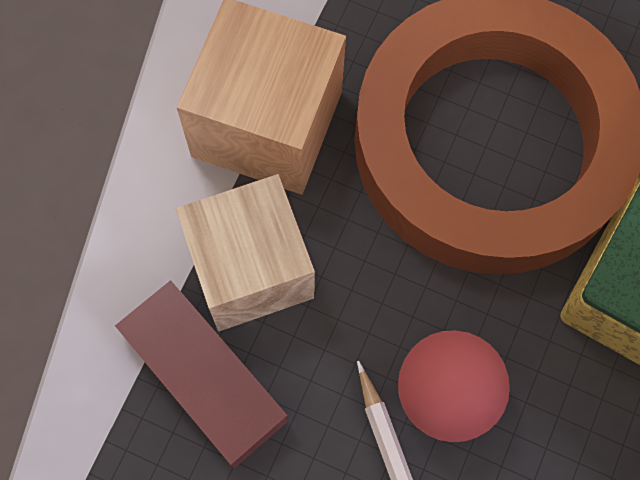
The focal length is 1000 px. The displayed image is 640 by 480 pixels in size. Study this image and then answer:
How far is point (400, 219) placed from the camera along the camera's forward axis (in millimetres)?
383

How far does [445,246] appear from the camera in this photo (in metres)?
0.38

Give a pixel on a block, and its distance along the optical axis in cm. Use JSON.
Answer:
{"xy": [202, 373], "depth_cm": 36.5}

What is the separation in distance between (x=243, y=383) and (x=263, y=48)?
0.403 feet

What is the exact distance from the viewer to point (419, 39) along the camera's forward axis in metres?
0.40

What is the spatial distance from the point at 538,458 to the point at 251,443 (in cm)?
10.8

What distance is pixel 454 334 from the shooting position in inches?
14.03

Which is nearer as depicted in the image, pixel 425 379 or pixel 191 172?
pixel 425 379

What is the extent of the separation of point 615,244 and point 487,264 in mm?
49

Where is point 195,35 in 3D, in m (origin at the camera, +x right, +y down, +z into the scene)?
(-0.053, -0.087, 0.425)

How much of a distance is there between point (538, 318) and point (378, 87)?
10.9 centimetres

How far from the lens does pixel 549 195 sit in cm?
40.5

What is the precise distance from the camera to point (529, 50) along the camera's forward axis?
1.342 ft

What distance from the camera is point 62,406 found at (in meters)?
0.38

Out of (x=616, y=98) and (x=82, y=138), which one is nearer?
(x=616, y=98)

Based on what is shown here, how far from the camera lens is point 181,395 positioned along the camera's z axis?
0.36 meters

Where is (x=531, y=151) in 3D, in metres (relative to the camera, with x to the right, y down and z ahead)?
(0.087, -0.036, 0.411)

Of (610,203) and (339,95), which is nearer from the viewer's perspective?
(610,203)
